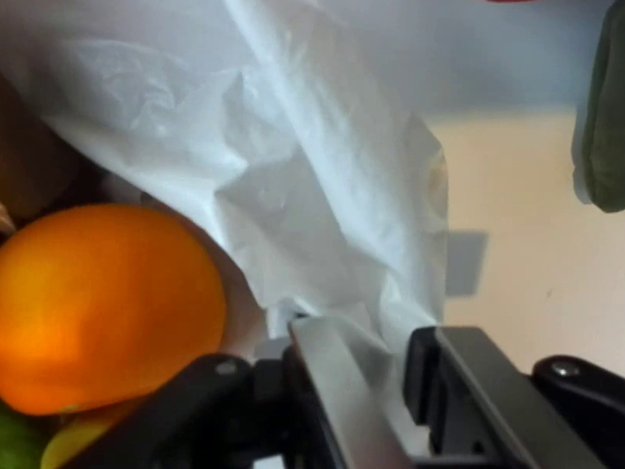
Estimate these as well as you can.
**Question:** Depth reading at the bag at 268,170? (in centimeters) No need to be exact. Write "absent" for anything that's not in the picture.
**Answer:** Roughly 16 cm

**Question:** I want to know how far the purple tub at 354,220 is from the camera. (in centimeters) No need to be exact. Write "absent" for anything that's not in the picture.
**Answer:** absent

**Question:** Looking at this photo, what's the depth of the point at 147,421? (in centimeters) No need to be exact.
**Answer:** Roughly 9 cm

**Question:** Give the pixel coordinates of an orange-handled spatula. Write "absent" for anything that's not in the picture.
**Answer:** absent

